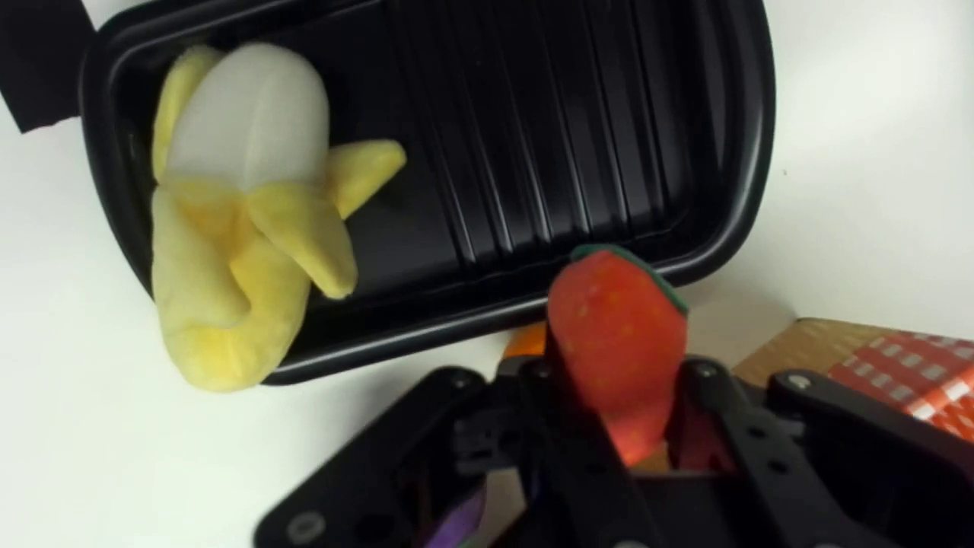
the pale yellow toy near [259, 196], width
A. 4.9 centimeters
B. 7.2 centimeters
B. 7.2 centimeters
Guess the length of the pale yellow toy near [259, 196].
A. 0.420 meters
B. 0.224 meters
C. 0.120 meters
C. 0.120 meters
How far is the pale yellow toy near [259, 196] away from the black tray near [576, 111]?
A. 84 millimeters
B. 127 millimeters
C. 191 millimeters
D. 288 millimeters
B. 127 millimeters
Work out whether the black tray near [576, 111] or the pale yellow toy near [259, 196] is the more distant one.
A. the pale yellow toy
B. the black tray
B. the black tray
